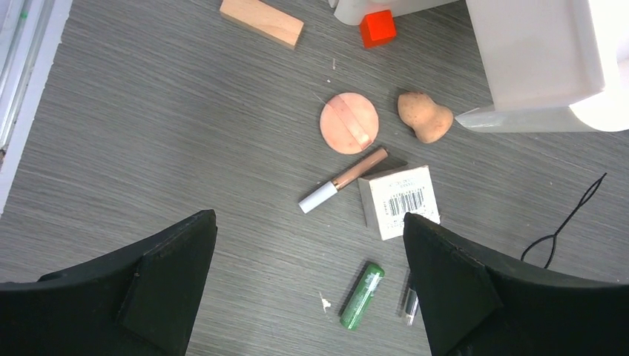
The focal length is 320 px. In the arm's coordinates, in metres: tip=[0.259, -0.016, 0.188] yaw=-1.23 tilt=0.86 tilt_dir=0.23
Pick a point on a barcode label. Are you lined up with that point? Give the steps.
Barcode label: at (405, 202)
Going straight down, the gripper lands at: (289, 193)
Offset right in the image ≈ 0.101 m
Offset up in the image ≈ -0.005 m
Image right, in the arm's axes = (cos(yaw), sin(yaw)) = (cos(-1.23), sin(-1.23)) = (0.334, -0.942)
Image up, in the arm's axes = (-sin(yaw), cos(yaw)) = (0.942, 0.334)
Move = offset right × image right + offset up × image up = 0.101 × (0.334, -0.942) + (-0.005) × (0.942, 0.334) = (0.029, -0.097) m
Target = tip + move = (0.259, -0.016) + (0.029, -0.097) = (0.288, -0.113) m
Length of the move = √(0.029² + (-0.097)²) = 0.101 m
Lined up (within 0.02 m)? 0.101 ≥ 0.02, so no
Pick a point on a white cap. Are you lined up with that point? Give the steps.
White cap: at (326, 190)
Going straight down, the gripper lands at: (289, 193)
Offset right in the image ≈ 0.036 m
Offset up in the image ≈ 0.003 m
Image right, in the arm's axes = (cos(yaw), sin(yaw)) = (cos(-1.23), sin(-1.23)) = (0.334, -0.942)
Image up, in the arm's axes = (-sin(yaw), cos(yaw)) = (0.942, 0.334)
Move = offset right × image right + offset up × image up = 0.036 × (0.334, -0.942) + 0.003 × (0.942, 0.334) = (0.015, -0.033) m
Target = tip + move = (0.259, -0.016) + (0.015, -0.033) = (0.274, -0.049) m
Length of the move = √(0.015² + (-0.033)²) = 0.036 m
Lined up (within 0.02 m)? 0.036 ≥ 0.02, so no
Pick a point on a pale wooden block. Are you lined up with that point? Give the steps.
Pale wooden block: at (260, 18)
Going straight down, the gripper lands at: (289, 193)
Offset right in the image ≈ -0.028 m
Offset up in the image ≈ 0.163 m
Image right, in the arm's axes = (cos(yaw), sin(yaw)) = (cos(-1.23), sin(-1.23)) = (0.334, -0.942)
Image up, in the arm's axes = (-sin(yaw), cos(yaw)) = (0.942, 0.334)
Move = offset right × image right + offset up × image up = -0.028 × (0.334, -0.942) + 0.163 × (0.942, 0.334) = (0.144, 0.081) m
Target = tip + move = (0.259, -0.016) + (0.144, 0.081) = (0.403, 0.065) m
Length of the move = √(0.144² + 0.081²) = 0.165 m
Lined up (within 0.02 m)? 0.165 ≥ 0.02, so no
